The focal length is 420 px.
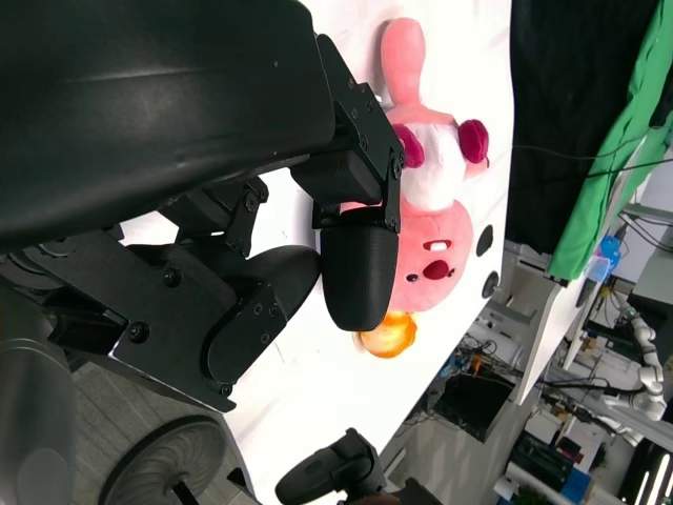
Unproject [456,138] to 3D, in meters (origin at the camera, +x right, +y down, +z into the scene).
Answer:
(0.089, -0.088, 0.321)

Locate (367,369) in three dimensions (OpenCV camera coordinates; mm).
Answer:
(34, 156, 554)

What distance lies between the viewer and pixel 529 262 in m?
1.089

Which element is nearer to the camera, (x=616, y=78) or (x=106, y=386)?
(x=616, y=78)

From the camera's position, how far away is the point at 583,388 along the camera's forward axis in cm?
228.1

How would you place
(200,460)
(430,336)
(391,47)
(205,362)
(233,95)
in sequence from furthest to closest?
(200,460) > (430,336) > (391,47) > (205,362) > (233,95)

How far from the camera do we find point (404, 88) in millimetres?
336

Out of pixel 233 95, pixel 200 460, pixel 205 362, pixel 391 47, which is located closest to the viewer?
pixel 233 95

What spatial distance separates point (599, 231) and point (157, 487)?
142.9 cm

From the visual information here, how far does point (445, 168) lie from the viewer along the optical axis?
312 millimetres

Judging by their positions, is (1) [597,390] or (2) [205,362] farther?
(1) [597,390]

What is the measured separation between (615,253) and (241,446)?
53.03 inches

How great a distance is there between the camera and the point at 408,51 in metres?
0.323

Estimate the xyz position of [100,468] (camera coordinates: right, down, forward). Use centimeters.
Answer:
(-65.5, 58.6, 111.8)

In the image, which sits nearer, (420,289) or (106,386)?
(420,289)

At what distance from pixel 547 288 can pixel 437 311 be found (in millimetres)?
642

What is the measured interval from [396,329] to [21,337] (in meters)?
0.386

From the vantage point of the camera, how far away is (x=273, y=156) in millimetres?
79

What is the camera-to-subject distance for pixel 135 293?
8.0 cm

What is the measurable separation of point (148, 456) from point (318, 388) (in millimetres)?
987

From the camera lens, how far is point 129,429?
3.781 feet

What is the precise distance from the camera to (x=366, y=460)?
18.7 cm

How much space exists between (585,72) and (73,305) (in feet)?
3.001
